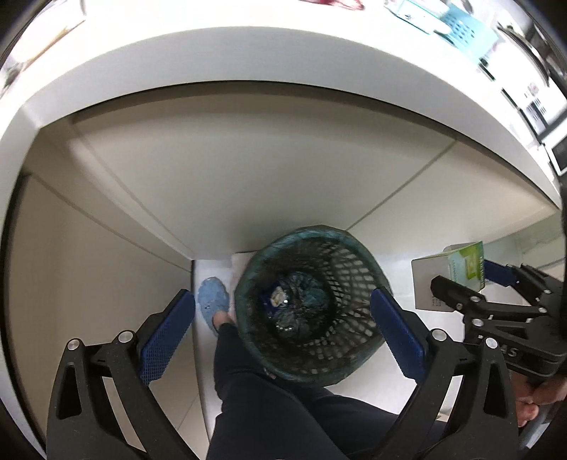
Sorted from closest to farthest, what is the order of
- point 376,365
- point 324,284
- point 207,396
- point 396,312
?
1. point 396,312
2. point 324,284
3. point 207,396
4. point 376,365

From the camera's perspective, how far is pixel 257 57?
8.5 cm

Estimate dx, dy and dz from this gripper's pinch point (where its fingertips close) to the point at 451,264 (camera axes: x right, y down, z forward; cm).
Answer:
(13.4, -1.0, 0.2)

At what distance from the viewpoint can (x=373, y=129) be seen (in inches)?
6.49

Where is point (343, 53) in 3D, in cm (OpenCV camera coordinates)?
(3.2, -9.4, 8.2)

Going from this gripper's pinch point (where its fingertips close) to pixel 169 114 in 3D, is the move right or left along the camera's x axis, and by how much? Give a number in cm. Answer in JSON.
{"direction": "left", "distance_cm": 8.6}

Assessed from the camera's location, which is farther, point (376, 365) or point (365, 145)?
point (376, 365)

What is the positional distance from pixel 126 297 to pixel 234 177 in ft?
0.968

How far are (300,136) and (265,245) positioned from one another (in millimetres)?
379

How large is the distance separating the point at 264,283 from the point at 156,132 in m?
0.347

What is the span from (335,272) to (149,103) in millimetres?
453

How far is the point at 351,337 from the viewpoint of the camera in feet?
1.288

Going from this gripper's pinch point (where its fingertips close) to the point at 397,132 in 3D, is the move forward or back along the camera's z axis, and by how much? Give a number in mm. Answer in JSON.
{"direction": "forward", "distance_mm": 35}

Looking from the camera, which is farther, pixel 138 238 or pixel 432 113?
pixel 138 238

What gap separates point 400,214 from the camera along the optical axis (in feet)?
1.201

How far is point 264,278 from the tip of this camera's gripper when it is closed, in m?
0.287

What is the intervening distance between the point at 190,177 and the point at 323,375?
36.1 cm

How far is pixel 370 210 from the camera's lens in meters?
0.349

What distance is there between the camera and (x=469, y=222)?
16.42 inches

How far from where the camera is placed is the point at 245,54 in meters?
0.082

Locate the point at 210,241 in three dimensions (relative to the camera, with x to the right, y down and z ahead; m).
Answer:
(-0.167, 0.019, 0.499)

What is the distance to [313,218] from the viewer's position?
376mm

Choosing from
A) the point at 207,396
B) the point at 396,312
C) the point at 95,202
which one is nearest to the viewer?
the point at 396,312

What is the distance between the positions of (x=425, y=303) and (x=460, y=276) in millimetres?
39

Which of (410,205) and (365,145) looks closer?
(365,145)

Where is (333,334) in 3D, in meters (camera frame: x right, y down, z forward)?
(0.121, 0.236, 0.462)

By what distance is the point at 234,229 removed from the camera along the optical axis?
0.415 m
